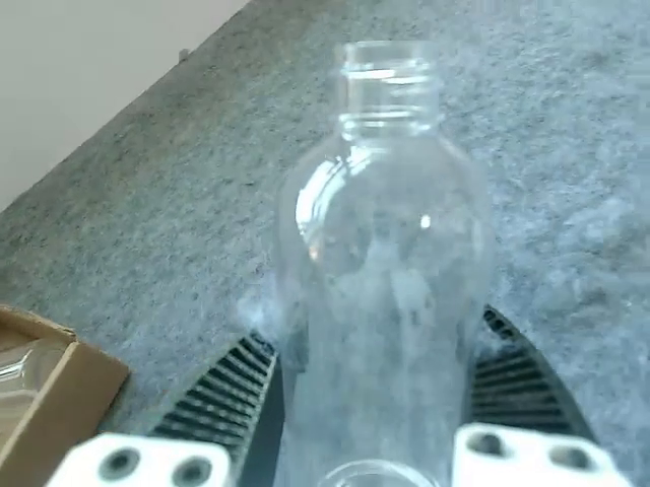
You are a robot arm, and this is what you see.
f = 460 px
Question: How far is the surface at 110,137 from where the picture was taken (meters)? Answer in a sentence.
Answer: From where the picture was taken, the surface at 110,137 is about 0.408 meters away.

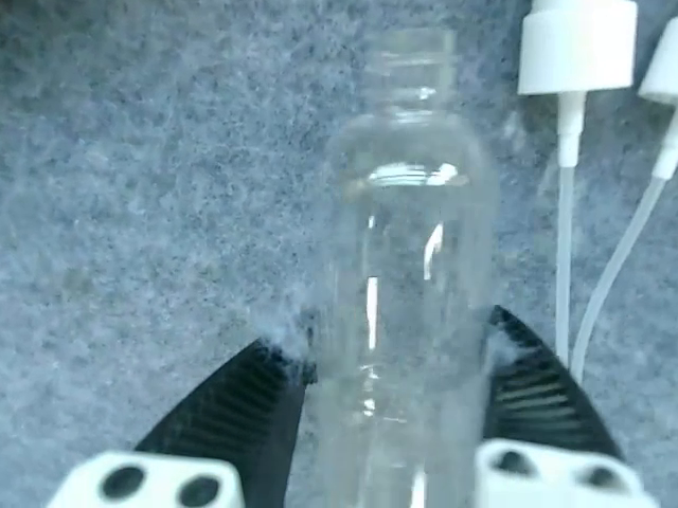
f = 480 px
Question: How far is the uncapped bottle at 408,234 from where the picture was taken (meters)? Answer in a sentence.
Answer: From where the picture was taken, the uncapped bottle at 408,234 is about 0.121 meters away.

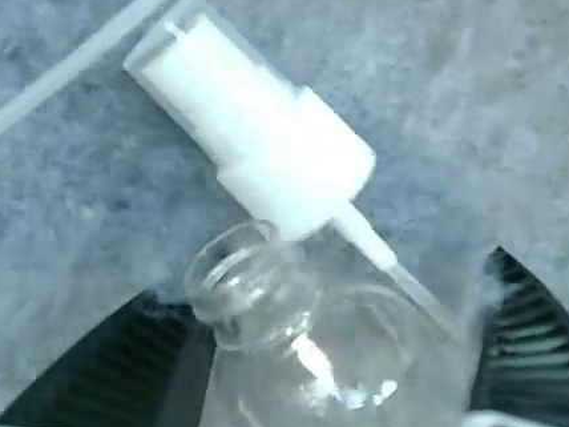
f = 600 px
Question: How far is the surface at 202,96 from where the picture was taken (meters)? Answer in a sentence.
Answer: From where the picture was taken, the surface at 202,96 is about 0.101 meters away.

